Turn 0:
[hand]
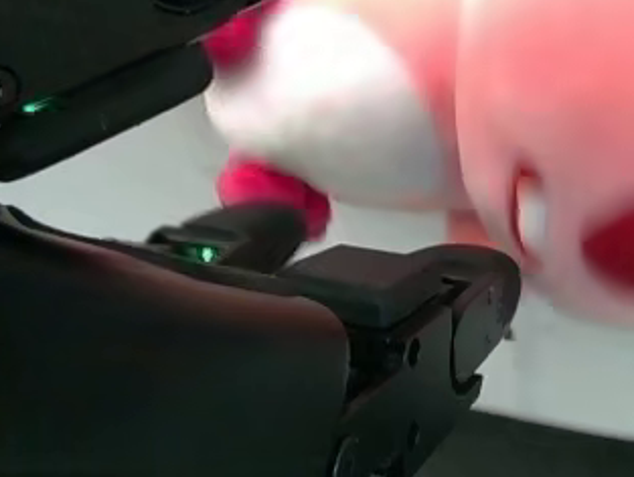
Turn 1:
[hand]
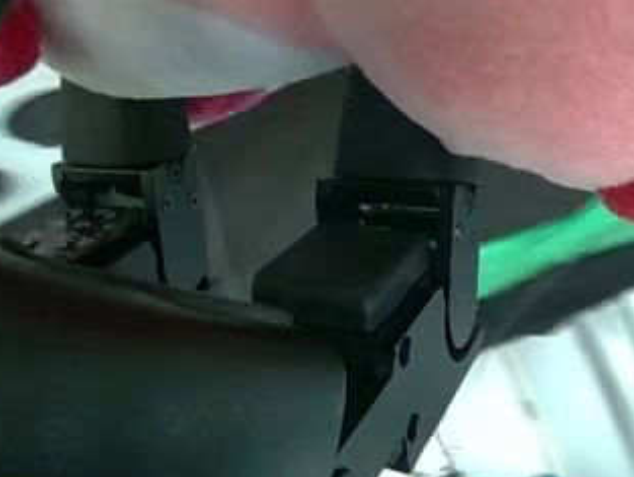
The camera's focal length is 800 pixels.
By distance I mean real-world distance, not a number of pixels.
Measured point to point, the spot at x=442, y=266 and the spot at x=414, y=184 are fourteen millimetres apart.
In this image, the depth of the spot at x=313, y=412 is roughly eighty-four millimetres.
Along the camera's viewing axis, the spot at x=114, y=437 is sixty-six millimetres out.
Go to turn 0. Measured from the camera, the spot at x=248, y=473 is eighty-one millimetres away.
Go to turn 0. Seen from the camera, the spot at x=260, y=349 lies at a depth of eighty millimetres.
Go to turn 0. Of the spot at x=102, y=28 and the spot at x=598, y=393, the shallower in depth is the spot at x=102, y=28.
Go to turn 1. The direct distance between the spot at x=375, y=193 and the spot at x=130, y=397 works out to seventy-three millimetres.
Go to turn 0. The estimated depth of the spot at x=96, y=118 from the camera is eighty-five millimetres.
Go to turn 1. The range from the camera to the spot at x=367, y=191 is one hundred thirty-three millimetres.
